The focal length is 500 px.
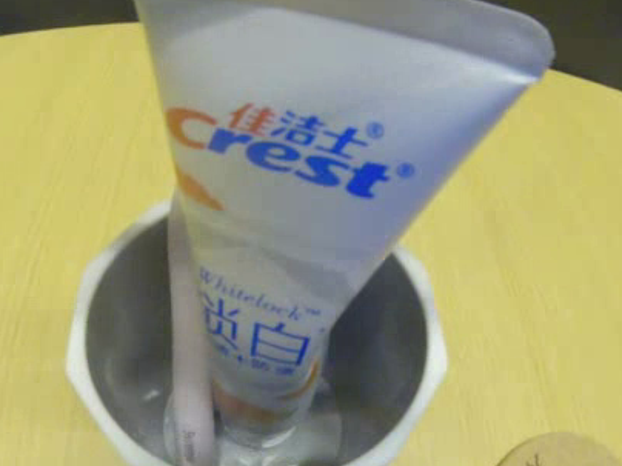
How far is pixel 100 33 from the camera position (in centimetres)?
42.5

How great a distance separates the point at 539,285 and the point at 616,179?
0.192 metres

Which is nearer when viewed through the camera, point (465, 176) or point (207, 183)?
point (207, 183)

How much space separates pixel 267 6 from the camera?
0.149 feet

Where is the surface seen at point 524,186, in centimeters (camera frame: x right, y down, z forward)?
(15.6, -4.3, 34.0)

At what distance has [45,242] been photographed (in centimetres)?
24.6

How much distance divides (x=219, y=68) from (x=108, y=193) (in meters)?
0.252

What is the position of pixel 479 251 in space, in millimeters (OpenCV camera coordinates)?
(102, 10, 286)

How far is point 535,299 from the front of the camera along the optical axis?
270mm

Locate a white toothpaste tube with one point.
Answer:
[308, 128]

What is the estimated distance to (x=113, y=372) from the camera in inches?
4.49

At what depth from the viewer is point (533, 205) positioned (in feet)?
1.072

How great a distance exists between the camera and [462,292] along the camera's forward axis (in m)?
0.262

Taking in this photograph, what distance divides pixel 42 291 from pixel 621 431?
33.0 centimetres

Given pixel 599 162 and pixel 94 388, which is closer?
pixel 94 388

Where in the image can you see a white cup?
(120, 328)

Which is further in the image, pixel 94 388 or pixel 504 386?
pixel 504 386

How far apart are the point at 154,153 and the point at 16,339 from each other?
0.531 ft

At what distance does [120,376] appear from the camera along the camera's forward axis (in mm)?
119
